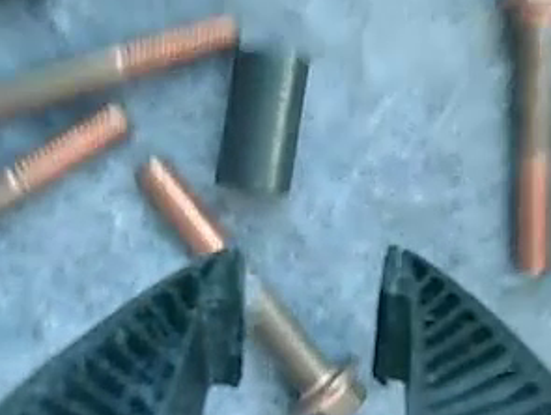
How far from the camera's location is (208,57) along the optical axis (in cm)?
20.5

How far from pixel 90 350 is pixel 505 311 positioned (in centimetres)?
13.1

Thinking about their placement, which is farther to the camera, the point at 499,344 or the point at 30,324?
the point at 30,324

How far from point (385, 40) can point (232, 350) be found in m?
0.113

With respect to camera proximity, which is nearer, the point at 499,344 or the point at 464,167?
the point at 499,344

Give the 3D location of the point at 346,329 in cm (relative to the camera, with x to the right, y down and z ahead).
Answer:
(1.7, 2.9, 20.7)

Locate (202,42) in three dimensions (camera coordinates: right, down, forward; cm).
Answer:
(-1.8, -4.0, 20.0)

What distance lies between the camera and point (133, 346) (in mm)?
108

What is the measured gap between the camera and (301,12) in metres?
0.207

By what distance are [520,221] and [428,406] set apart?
0.119 m

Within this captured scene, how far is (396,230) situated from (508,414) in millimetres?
114

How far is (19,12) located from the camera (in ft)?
0.667

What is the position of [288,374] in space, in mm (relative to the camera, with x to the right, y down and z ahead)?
(3, 38, 201)

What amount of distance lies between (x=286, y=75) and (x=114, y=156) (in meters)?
0.046

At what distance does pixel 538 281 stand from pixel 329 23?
0.271ft

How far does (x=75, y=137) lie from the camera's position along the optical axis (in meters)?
0.198

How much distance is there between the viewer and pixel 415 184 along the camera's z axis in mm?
208

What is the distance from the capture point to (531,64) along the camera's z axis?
0.201 m

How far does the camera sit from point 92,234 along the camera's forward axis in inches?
8.02

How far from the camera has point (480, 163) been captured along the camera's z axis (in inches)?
8.22
